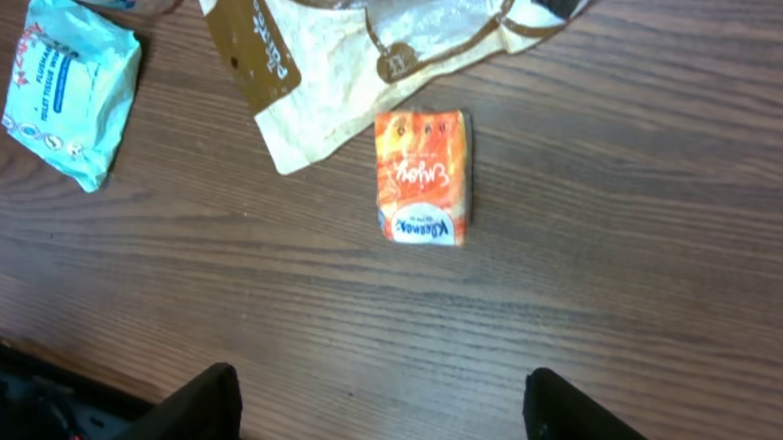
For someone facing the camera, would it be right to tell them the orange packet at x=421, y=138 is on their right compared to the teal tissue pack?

no

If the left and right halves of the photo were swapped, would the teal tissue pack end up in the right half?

yes

